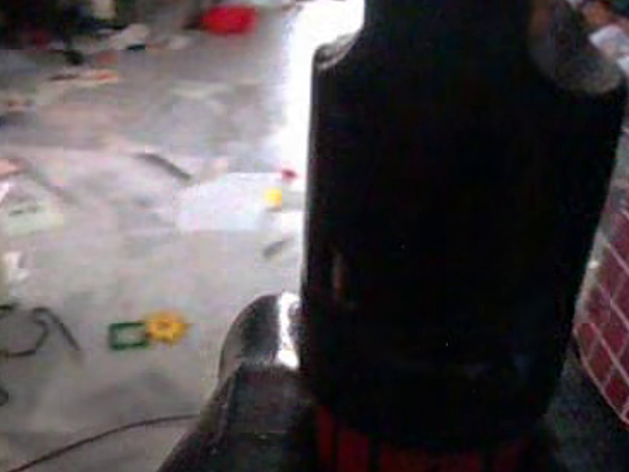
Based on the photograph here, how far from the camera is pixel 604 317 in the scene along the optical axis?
32.24 inches

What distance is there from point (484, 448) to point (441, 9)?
4.1cm

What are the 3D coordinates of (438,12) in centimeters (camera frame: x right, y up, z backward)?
(1.2, 2.1, -6.7)

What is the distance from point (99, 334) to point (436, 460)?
129.7cm

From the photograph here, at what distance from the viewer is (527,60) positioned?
0.222 feet

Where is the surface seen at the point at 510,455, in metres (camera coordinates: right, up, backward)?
(0.018, -0.020, -0.061)

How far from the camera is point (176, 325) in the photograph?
1323 millimetres

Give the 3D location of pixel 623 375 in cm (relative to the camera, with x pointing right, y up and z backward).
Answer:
(35.1, -15.8, -76.9)

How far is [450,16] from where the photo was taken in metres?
0.067

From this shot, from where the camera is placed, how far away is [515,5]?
0.214 ft

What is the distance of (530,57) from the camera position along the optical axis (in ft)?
0.221

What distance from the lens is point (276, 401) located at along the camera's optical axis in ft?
0.222

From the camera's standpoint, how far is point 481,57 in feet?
0.221

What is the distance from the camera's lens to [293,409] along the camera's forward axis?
0.218ft

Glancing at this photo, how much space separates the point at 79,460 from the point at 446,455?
3.582 feet
